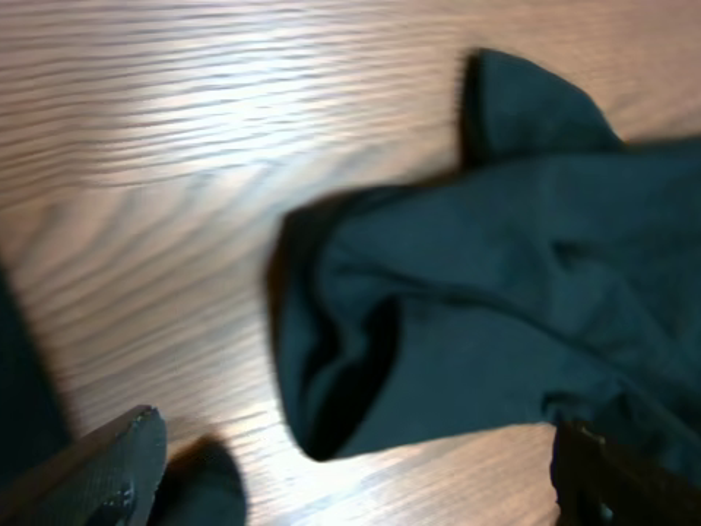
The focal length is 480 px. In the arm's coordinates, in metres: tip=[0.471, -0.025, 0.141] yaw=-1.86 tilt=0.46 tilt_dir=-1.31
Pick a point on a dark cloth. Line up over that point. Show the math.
Dark cloth: pixel (586, 284)
Spot straight below the gripper: (241, 271)
Gap right in the image ≈ 0.218 m
Gap up in the image ≈ -0.025 m
Image right, in the arm's axes = (cos(yaw), sin(yaw)) = (cos(-1.86), sin(-1.86)) = (-0.285, -0.958)
Image up, in the arm's axes = (-sin(yaw), cos(yaw)) = (0.958, -0.285)
Move = gap right · image right + gap up · image up = 0.218 · (-0.285, -0.958) + (-0.025) · (0.958, -0.285) = (-0.086, -0.202) m
New position = tip + move = (0.471, -0.025) + (-0.086, -0.202) = (0.385, -0.227) m
Distance to move = √((-0.086)² + (-0.202)²) = 0.220 m
Lined up to begin with (within 0.02 m)? 0.220 ≥ 0.02, so no
